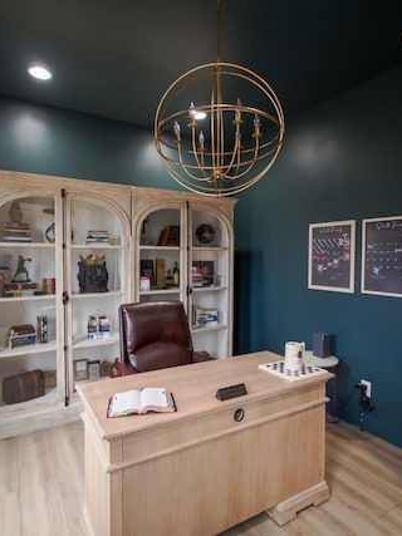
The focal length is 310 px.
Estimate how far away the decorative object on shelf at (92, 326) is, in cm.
302.1
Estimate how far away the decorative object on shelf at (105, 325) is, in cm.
307.4
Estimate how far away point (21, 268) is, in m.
2.758
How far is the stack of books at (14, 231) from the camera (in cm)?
263.8
